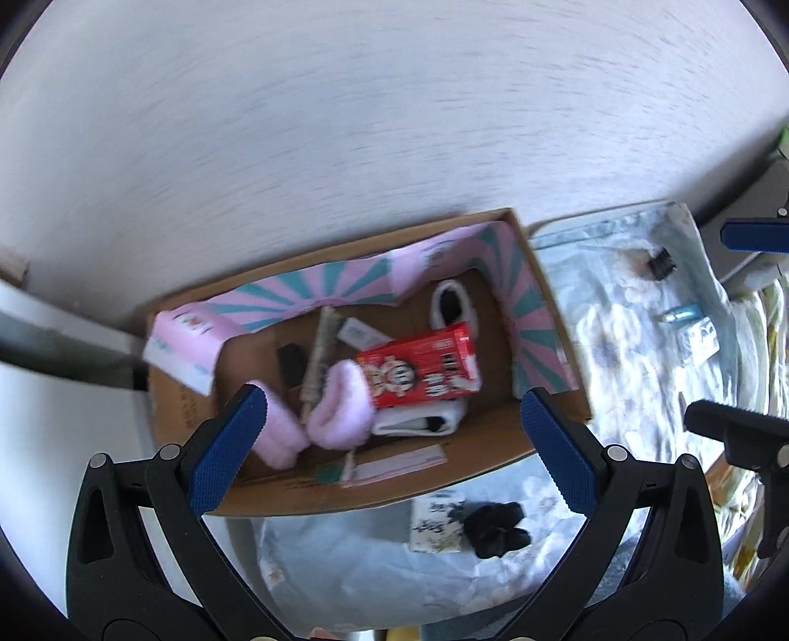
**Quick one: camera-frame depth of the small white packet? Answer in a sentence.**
By my estimate, the small white packet is 25.9 cm from the camera.

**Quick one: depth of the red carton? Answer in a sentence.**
By my estimate, the red carton is 24.2 cm from the camera.

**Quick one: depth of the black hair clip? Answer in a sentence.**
By my estimate, the black hair clip is 23.6 cm from the camera.

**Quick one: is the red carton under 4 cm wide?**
No.

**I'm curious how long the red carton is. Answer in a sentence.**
The longest side of the red carton is approximately 9.4 cm.

